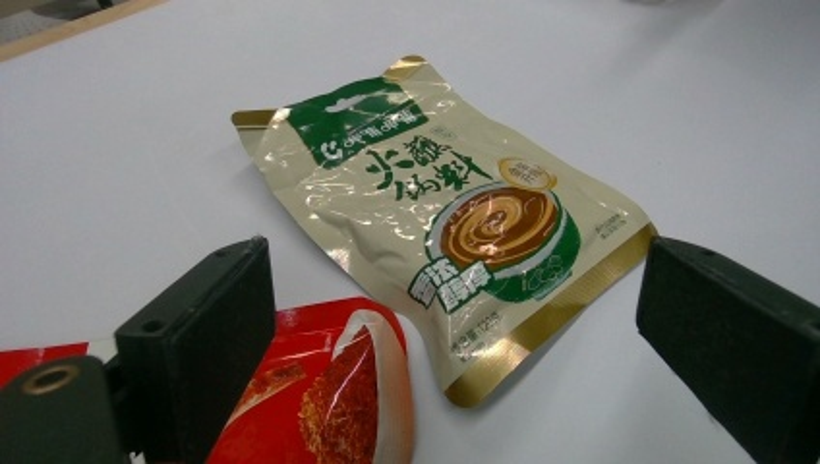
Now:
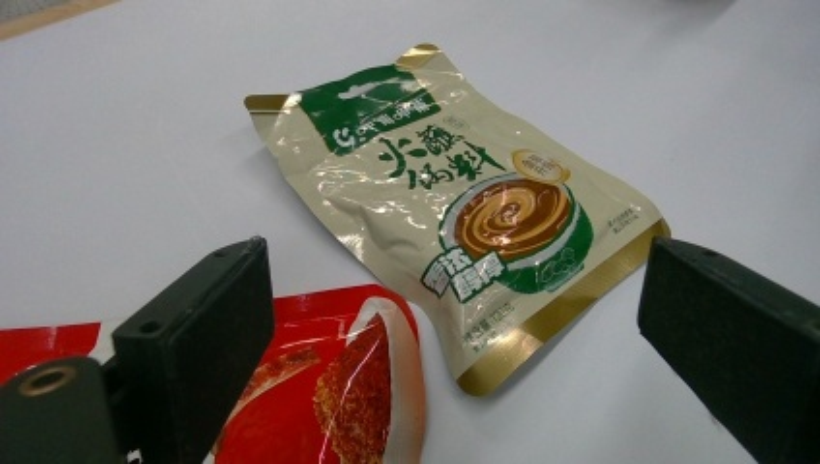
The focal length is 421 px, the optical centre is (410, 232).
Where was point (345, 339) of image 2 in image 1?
[331, 353]
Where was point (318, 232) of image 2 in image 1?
[305, 246]
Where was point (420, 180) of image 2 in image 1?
[407, 191]
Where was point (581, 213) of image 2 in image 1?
[568, 220]
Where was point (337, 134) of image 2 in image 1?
[325, 147]
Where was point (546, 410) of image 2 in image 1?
[535, 420]
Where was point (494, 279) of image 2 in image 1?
[480, 288]
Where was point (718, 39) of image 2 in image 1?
[703, 42]
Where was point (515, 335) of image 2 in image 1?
[502, 345]
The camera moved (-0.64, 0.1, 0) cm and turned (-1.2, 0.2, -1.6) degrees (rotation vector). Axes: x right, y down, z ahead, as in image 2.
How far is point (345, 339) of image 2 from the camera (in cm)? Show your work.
In image 1: (331, 353)
Lens distortion: small
Corrected for the turn = (331, 353) rotated by (1.2, -0.2, 1.6) degrees = (327, 341)
Shift in x = 327 − 345 = -18 px
Pixels from centre = 327 − 410 = -83 px
Depth = (focal length × move right − pixels from centre × move ahead) ÷ shift = (421 × (-0.64) − (-83) × 0) ÷ (-18) = (-269.44 − 0) ÷ (-18) = -269.44 ÷ (-18) = 15.0 cm
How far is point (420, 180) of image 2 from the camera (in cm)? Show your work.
In image 1: (407, 191)
Lens distortion: small
Corrected for the turn = (407, 191) rotated by (1.2, -0.2, 1.6) degrees = (407, 182)
Shift in x = 407 − 420 = -13 px
Pixels from centre = 407 − 410 = -3 px
Depth = (focal length × move right − pixels from centre × move ahead) ÷ shift = (421 × (-0.64) − (-3) × 0) ÷ (-13) = (-269.44 − 0) ÷ (-13) = -269.44 ÷ (-13) = 20.7 cm
